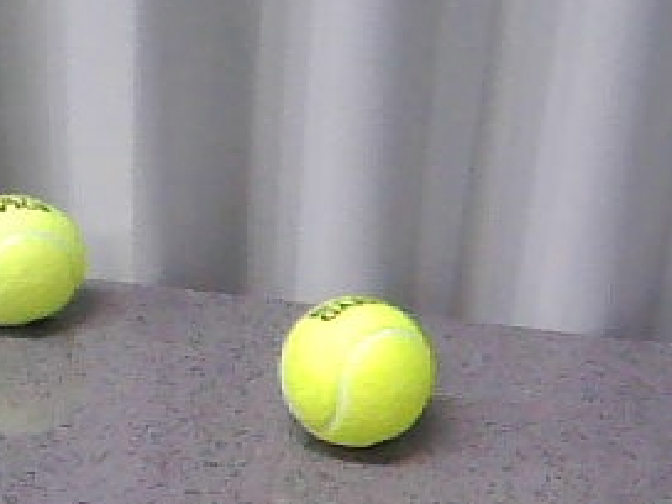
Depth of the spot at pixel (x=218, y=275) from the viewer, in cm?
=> 71.4 cm.
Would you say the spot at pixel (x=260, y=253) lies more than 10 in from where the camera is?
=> Yes.
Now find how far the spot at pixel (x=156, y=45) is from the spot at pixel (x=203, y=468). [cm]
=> 23.6 cm.
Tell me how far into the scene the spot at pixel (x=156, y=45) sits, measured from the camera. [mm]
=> 633 mm.
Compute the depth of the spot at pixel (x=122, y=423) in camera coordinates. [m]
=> 0.538 m.
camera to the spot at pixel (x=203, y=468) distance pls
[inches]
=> 20.0 in.
